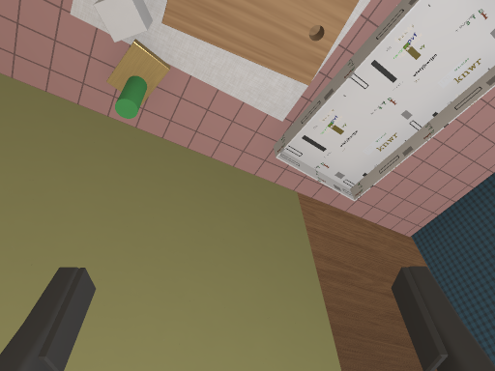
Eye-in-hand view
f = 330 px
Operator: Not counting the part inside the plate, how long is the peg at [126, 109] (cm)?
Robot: 5.9
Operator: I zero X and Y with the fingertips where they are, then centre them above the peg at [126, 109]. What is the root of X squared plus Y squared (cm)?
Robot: 14.3
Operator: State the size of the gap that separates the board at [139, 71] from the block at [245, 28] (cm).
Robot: 5.5
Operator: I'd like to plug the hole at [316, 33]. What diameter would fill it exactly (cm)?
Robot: 1.5
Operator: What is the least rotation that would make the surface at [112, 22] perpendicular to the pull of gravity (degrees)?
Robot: 0
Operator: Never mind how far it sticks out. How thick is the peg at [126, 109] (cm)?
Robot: 2.4
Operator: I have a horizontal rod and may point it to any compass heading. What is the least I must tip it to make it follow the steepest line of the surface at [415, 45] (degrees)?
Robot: 0
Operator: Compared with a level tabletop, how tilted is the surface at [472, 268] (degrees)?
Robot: 90
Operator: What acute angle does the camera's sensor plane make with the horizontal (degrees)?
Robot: 42
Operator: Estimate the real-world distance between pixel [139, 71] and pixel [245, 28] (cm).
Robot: 14.8
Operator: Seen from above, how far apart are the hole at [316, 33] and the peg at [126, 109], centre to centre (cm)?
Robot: 21.0
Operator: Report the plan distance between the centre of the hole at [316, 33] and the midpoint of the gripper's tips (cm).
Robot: 8.3
